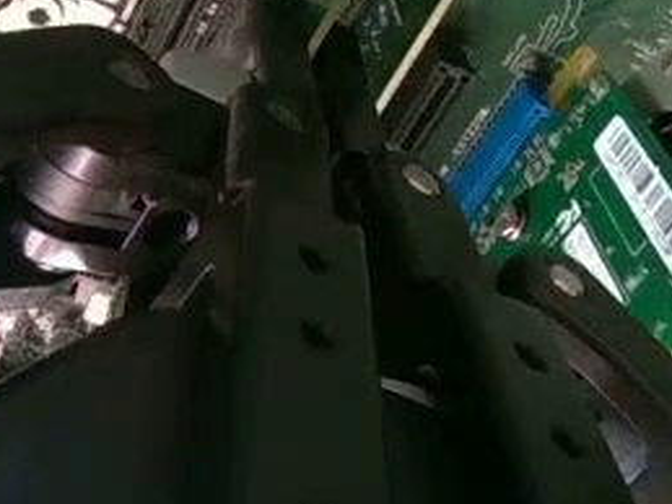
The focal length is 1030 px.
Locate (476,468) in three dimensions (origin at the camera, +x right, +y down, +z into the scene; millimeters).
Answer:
(11, 18, 92)

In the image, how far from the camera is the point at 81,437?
76 millimetres

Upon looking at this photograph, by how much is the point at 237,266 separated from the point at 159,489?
24mm

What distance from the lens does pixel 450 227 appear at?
4.99 inches

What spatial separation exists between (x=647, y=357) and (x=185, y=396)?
0.195ft

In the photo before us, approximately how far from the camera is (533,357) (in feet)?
0.334

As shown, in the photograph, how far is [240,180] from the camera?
0.353 ft

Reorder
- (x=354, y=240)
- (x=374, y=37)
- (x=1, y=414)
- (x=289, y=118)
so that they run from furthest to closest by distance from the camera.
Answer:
(x=374, y=37)
(x=289, y=118)
(x=354, y=240)
(x=1, y=414)

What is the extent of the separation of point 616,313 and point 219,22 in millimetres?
93

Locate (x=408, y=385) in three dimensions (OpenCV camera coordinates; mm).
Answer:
(7, 13, 105)

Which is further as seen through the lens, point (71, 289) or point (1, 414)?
point (71, 289)

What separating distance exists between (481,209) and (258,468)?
139 millimetres

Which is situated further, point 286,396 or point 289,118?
point 289,118

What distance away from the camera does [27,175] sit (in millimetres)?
109

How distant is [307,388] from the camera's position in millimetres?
81

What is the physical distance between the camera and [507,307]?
0.351 ft

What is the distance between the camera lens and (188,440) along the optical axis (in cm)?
8.0

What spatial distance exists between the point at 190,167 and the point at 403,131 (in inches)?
3.36

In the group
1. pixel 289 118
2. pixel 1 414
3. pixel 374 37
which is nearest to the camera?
pixel 1 414

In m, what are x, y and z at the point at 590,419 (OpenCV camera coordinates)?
(0.022, 0.014, 0.096)

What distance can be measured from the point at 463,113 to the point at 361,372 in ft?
0.413

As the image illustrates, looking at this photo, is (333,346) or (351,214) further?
(351,214)

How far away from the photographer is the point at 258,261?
9.2 cm
